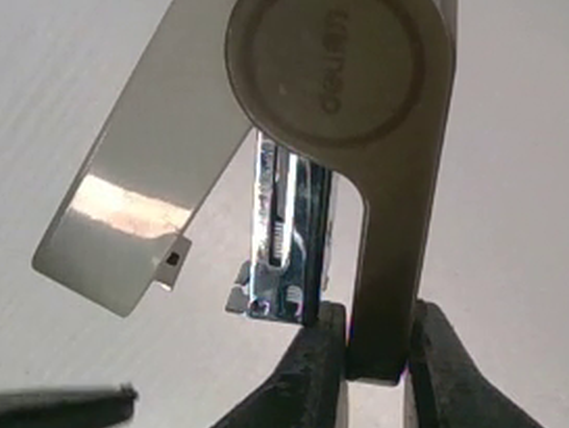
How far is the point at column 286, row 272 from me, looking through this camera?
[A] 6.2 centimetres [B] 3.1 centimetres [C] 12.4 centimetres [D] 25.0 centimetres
[C] 12.4 centimetres
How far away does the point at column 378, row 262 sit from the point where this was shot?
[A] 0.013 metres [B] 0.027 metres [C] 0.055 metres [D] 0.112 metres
[D] 0.112 metres
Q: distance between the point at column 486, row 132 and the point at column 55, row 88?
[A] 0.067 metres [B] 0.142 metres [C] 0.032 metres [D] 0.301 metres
[B] 0.142 metres
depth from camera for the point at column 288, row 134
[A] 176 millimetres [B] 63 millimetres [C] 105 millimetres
[C] 105 millimetres
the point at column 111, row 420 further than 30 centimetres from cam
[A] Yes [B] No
[B] No
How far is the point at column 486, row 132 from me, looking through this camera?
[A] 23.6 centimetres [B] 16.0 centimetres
[A] 23.6 centimetres
